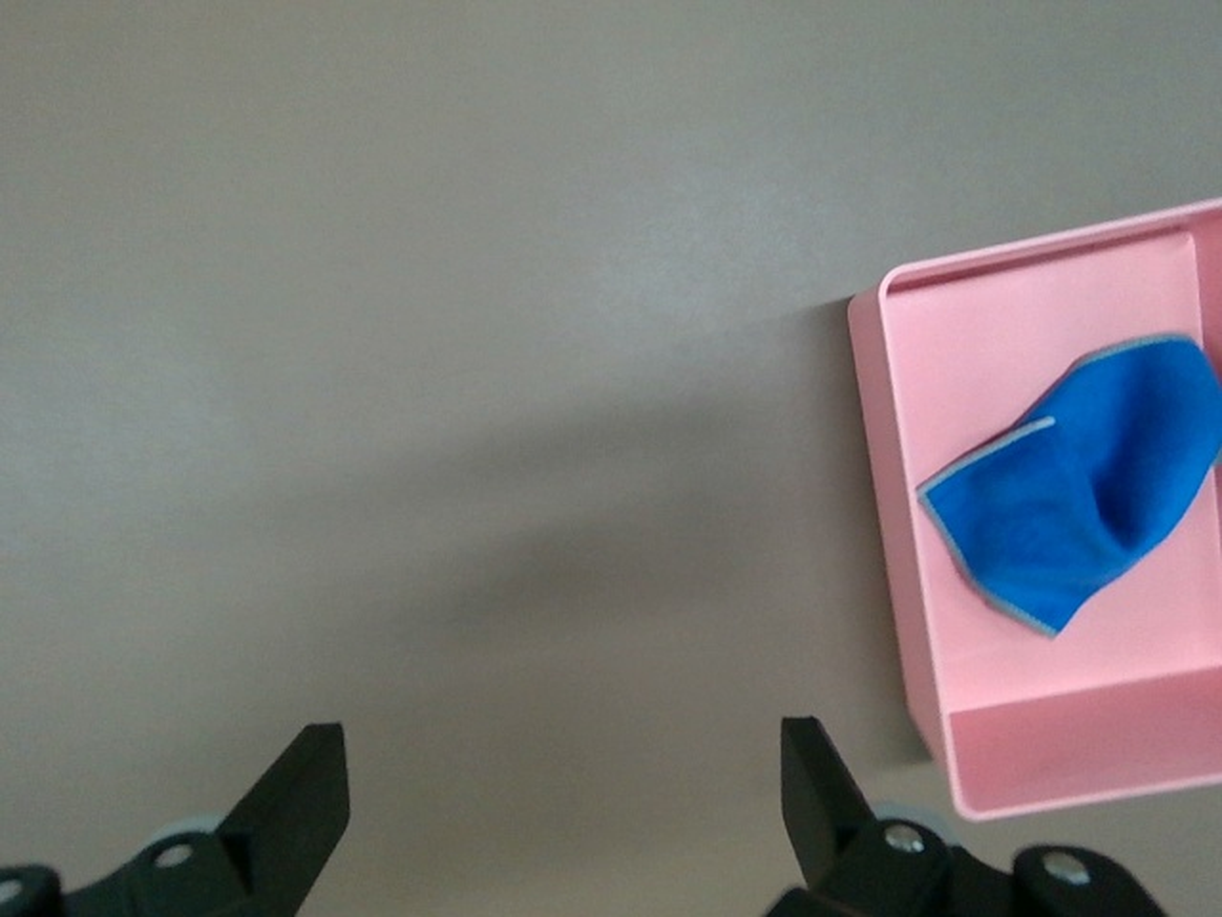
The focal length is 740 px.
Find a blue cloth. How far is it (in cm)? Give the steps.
Position in the image: (1058, 505)
Opposite edges: (1035, 403), (1151, 547)
Span in the image = sqrt((1151 - 1035)^2 + (547 - 403)^2) = 185 px
Real span ≈ 11.0 cm
Depth = focal length * real span / span in the image = 740 * 11.0 / 185 = 44.0 cm
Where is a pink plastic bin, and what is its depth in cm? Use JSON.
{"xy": [1104, 711], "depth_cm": 49.2}
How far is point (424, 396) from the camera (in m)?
0.502
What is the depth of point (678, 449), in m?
0.502
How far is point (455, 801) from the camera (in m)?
0.550
